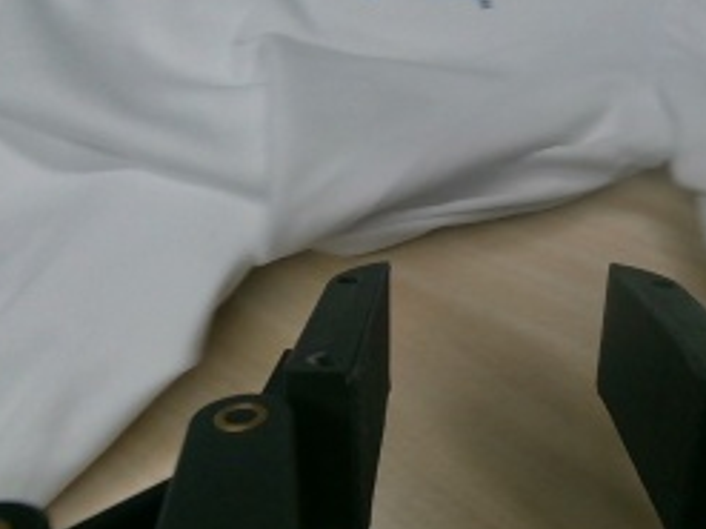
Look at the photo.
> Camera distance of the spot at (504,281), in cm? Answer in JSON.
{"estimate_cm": 13.1}
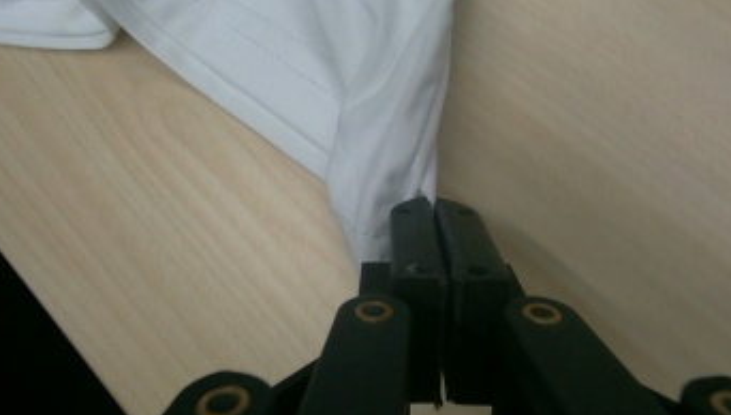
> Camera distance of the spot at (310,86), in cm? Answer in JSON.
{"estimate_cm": 13.3}
